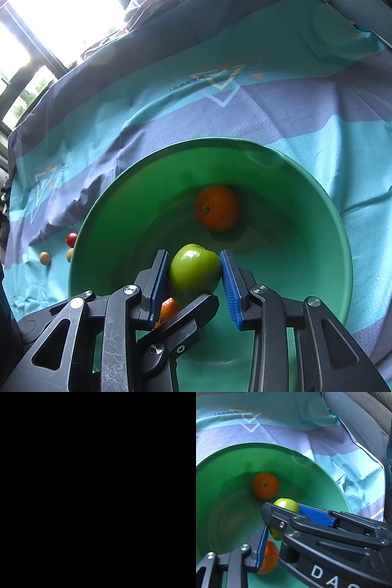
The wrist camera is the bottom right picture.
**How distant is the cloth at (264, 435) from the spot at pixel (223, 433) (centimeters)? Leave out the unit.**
11.8

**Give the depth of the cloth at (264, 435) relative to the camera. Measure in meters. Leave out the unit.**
0.297

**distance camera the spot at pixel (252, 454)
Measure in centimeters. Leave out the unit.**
15.1

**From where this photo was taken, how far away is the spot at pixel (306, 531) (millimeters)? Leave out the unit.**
62

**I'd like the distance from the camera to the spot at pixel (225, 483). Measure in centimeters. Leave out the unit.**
14.8

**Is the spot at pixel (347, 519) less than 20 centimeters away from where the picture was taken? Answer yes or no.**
Yes.

